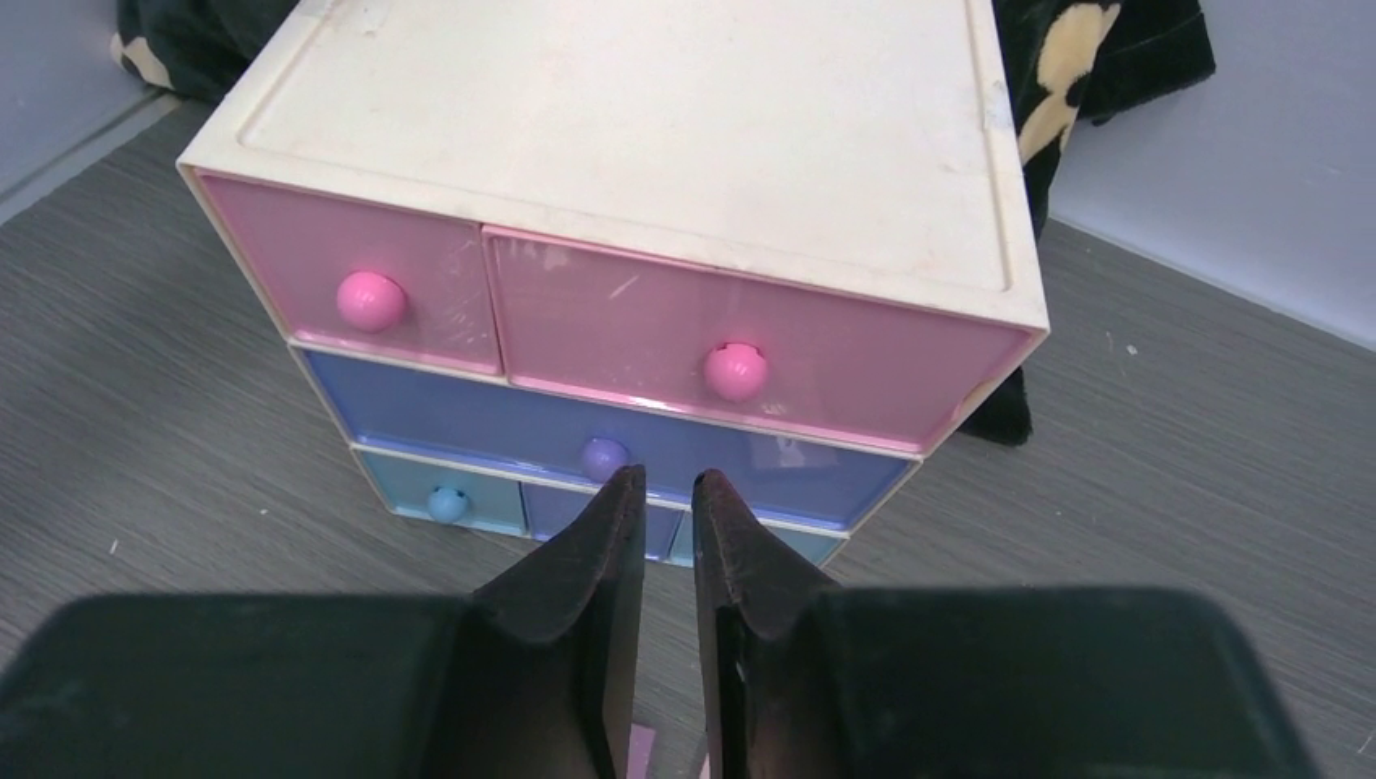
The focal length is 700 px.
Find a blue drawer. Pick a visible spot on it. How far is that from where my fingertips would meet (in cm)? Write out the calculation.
Where the fingertips would meet: pixel (665, 483), depth ≈ 14.9 cm
Blue drawer: pixel (533, 434), depth ≈ 27.7 cm
Ahead = object depth − fingertip depth = 27.7 − 14.9 = 12.8 cm
Right of the fingertips ≈ -5.5 cm
Down from the fingertips ≈ -0.4 cm
Straight-line distance = √(ahead² + right² + down²) = √(12.8² + (-5.5)² + (-0.4)²) = 13.9 cm
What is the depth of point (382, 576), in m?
0.359
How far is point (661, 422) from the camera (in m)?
0.255
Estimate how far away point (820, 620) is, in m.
0.038
